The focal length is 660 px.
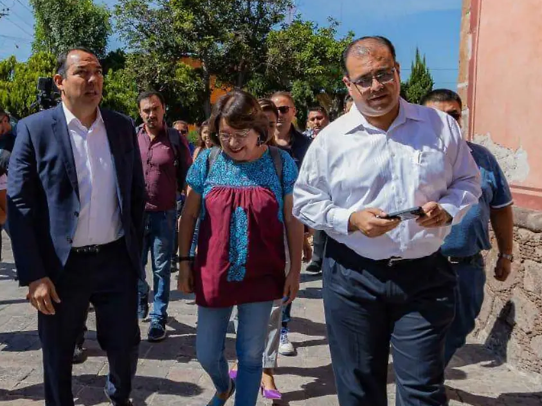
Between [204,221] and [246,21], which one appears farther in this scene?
[246,21]

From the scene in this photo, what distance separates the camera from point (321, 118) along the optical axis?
640 centimetres

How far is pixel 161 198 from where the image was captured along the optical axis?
5123 millimetres

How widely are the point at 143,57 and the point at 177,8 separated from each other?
2.55 m

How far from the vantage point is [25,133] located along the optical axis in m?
2.88

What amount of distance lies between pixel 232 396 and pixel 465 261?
162cm

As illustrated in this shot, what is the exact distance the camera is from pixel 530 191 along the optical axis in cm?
486

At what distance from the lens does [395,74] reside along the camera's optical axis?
8.74 ft

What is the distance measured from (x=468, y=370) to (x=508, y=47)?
8.04 ft

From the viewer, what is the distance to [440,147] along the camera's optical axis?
8.53ft

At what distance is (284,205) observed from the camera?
3.18 meters

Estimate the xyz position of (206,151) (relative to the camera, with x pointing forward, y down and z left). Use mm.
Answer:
(3661, -282, 362)

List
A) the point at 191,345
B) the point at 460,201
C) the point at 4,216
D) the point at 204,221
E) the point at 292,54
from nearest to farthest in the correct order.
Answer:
the point at 460,201 < the point at 204,221 < the point at 4,216 < the point at 191,345 < the point at 292,54

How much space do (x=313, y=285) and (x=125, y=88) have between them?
24375 millimetres

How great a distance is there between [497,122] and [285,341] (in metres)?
2.41

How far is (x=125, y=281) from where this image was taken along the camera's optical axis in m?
3.07

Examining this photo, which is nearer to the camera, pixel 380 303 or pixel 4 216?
pixel 380 303

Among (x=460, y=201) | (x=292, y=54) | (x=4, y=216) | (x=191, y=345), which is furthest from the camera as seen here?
(x=292, y=54)

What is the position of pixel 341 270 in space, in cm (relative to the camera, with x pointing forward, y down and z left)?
(272, 28, -29)

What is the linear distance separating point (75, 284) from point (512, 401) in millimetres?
2703

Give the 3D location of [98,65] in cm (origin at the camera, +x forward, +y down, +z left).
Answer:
(297, -61, 78)

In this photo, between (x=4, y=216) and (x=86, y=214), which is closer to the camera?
(x=86, y=214)

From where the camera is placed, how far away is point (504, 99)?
5212 mm
